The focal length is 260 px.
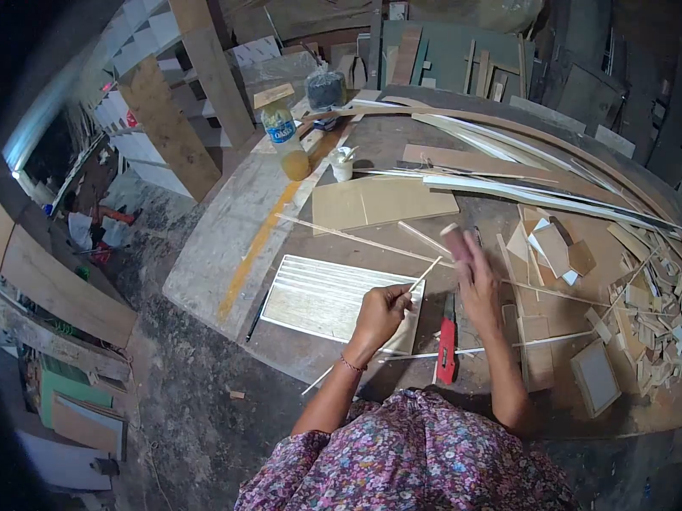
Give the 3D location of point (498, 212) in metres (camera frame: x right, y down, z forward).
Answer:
(0.418, -0.122, 0.605)

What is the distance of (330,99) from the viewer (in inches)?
40.63

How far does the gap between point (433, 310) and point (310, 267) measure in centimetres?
29.6

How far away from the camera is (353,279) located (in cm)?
58.0

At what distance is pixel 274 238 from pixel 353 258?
10.94 inches

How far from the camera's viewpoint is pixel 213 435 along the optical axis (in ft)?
4.104

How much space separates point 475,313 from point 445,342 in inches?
6.80

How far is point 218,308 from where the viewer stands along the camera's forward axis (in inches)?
27.17

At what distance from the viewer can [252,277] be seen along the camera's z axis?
71.4 cm

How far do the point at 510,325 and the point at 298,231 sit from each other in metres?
0.550

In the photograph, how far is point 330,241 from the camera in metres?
0.638

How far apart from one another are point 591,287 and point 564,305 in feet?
0.443

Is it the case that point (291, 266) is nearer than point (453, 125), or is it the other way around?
point (291, 266)

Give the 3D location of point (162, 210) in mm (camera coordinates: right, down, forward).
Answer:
(-2138, -541, 2544)

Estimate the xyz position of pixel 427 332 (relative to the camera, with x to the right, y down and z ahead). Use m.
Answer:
(0.170, 0.155, 0.487)

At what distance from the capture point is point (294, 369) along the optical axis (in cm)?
51.0

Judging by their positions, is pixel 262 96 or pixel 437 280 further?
pixel 262 96

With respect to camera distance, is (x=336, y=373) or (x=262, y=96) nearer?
(x=336, y=373)

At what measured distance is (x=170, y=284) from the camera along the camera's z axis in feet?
2.547

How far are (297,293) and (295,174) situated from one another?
0.458 metres

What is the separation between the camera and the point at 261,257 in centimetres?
73.5

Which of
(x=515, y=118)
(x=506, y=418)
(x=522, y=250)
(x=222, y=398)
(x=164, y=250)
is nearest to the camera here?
(x=506, y=418)

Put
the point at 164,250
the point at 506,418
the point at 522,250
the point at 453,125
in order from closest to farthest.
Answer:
the point at 506,418 → the point at 522,250 → the point at 453,125 → the point at 164,250
